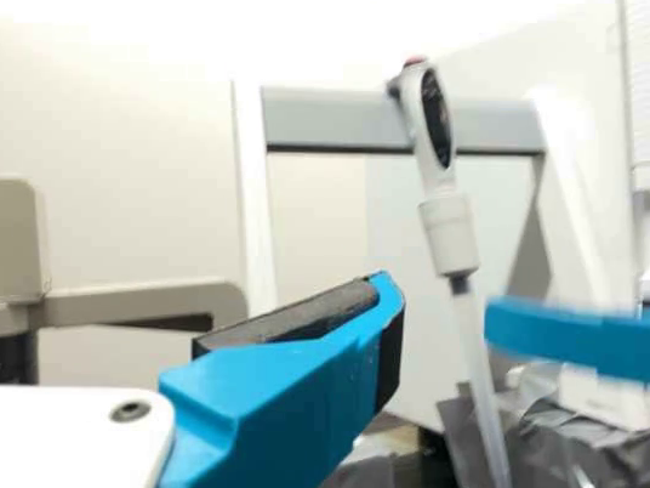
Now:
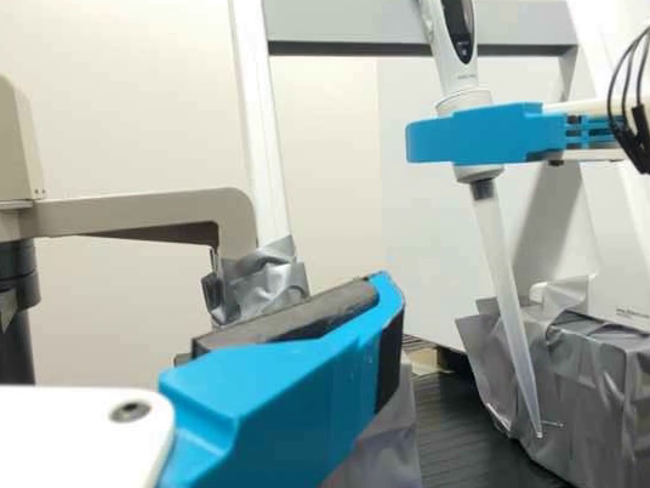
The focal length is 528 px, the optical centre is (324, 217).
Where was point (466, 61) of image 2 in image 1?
[445, 166]
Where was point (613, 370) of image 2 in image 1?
[582, 463]
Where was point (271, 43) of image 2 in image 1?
[269, 145]
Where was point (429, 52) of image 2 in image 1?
[412, 154]
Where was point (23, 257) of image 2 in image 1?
[27, 349]
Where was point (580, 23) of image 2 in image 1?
[548, 130]
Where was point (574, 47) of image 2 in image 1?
[543, 153]
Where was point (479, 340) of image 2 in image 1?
[458, 423]
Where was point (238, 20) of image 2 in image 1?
[240, 123]
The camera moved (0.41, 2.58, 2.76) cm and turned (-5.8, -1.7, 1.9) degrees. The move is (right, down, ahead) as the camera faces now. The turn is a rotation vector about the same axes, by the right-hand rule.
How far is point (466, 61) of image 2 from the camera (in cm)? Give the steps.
Same point in image 1: (445, 166)
Lens distortion: small
Without the rotation = (445, 166) rotated by (5.8, 1.7, -1.9) degrees = (461, 106)
Parallax in y = 106 - 61 = 45 px
Pixels from centre = 106 - 217 = -111 px
Depth = (focal length · move down - pixels from centre · move ahead) / parallax = (528 · 2.58 - (-111) · 2.76) / 45 = (1362.24 - (-306.36)) / 45 = 1668.6 / 45 = 37.1 cm
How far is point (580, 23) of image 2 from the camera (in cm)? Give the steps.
Same point in image 1: (548, 130)
Lens distortion: small
Without the rotation = (548, 130) rotated by (5.8, 1.7, -1.9) degrees = (568, 64)
Parallax in y = 64 - 23 = 41 px
Pixels from centre = 64 - 217 = -153 px
Depth = (focal length · move down - pixels from centre · move ahead) / parallax = (528 · 2.58 - (-153) · 2.76) / 41 = (1362.24 - (-422.28)) / 41 = 1784.52 / 41 = 43.5 cm
